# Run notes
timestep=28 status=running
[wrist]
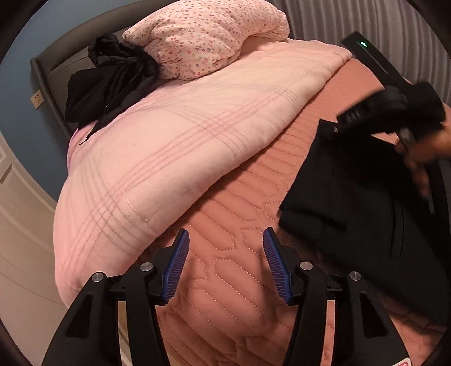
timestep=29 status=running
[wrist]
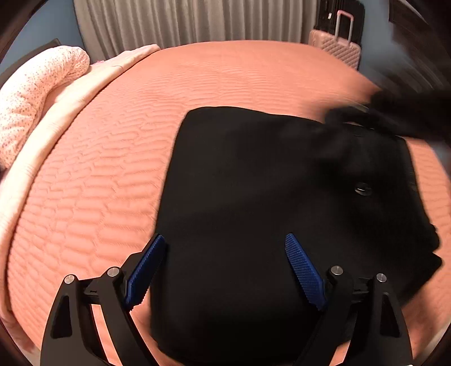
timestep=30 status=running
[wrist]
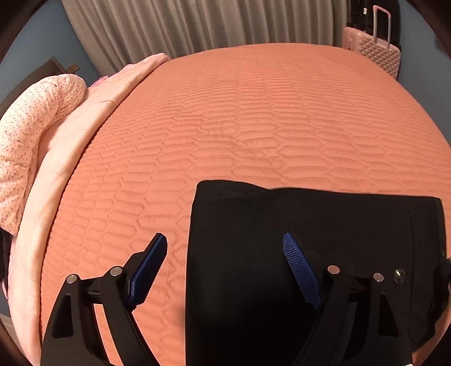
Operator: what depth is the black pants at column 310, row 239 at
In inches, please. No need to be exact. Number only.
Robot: 7
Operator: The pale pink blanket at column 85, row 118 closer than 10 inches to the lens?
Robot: no
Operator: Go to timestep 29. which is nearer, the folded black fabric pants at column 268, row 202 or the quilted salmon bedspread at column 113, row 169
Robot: folded black fabric pants
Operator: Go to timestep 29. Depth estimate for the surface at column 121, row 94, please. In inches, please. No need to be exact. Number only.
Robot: 17
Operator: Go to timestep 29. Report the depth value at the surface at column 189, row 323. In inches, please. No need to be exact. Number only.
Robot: 4
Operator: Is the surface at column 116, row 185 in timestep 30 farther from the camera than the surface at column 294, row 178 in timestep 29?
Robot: yes
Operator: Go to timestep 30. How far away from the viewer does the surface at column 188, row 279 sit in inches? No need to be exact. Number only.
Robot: 7
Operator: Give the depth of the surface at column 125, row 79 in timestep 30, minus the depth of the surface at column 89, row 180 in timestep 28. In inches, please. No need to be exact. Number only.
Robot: 18
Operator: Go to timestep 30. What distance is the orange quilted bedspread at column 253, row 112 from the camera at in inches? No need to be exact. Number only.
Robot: 13
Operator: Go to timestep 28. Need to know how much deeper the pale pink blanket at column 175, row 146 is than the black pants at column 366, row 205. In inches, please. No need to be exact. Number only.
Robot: 2
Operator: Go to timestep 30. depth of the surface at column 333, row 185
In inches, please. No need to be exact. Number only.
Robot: 8
